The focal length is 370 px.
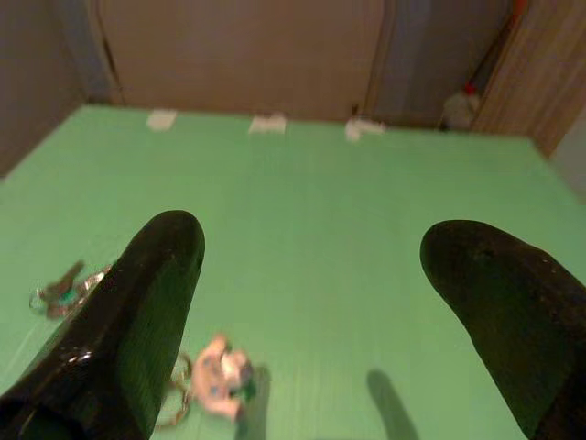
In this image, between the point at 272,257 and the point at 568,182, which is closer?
the point at 272,257

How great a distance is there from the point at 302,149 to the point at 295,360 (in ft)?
0.865

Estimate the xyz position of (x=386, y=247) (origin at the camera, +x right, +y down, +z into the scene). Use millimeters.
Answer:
(85, 28, 337)

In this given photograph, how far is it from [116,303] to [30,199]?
1.246 ft

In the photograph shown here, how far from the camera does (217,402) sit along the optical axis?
0.217m

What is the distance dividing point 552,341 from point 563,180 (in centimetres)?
45.1

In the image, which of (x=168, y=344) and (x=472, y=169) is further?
(x=472, y=169)

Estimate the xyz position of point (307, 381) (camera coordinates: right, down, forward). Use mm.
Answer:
(9, 109, 246)

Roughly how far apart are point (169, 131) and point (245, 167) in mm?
123

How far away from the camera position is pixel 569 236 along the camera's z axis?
36.1 centimetres

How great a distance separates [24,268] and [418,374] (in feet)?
1.042

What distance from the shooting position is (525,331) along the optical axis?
69 mm

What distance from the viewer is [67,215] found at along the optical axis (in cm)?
35.0

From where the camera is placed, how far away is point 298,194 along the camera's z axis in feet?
1.266

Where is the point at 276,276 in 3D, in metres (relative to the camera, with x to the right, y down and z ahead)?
(-0.013, 0.049, 0.308)

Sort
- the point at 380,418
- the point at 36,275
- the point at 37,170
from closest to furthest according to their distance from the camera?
the point at 380,418 → the point at 36,275 → the point at 37,170

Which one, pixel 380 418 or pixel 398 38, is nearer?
pixel 380 418

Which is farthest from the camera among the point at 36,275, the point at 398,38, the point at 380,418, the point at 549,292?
the point at 398,38

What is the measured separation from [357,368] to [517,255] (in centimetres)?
20.3

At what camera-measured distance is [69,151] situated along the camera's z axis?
42.4 centimetres

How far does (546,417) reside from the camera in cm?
6.6

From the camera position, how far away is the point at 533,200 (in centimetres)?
40.0

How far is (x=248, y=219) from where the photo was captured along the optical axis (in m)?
0.357
